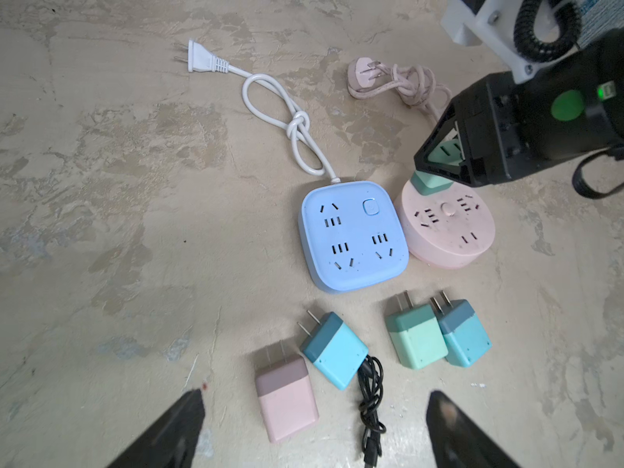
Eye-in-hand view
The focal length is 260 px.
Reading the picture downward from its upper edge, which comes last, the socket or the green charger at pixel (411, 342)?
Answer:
the green charger
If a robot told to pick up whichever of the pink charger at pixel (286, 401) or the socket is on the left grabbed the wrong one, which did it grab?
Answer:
the socket
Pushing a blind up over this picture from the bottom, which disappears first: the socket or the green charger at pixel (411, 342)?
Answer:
the green charger
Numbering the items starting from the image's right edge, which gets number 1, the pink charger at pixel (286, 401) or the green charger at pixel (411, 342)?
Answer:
the green charger
